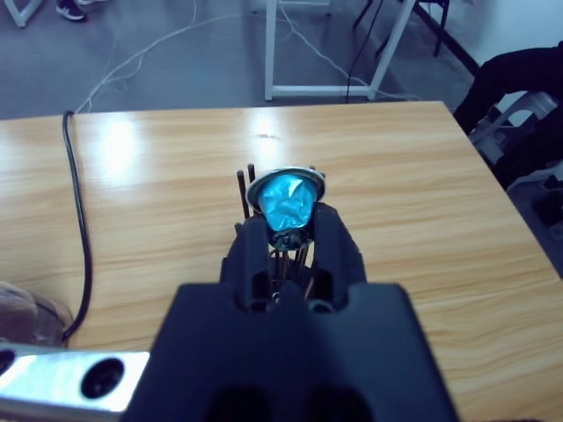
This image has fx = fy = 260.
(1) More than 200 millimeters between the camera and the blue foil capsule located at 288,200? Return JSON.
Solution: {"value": false}
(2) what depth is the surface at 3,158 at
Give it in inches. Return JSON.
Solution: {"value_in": 14.3}
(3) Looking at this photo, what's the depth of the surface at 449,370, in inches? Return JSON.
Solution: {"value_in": 11.3}
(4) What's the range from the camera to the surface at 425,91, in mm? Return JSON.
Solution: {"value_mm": 1851}
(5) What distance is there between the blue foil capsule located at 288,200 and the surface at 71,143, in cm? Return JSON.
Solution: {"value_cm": 44.4}
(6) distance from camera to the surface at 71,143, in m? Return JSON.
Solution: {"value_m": 0.388}
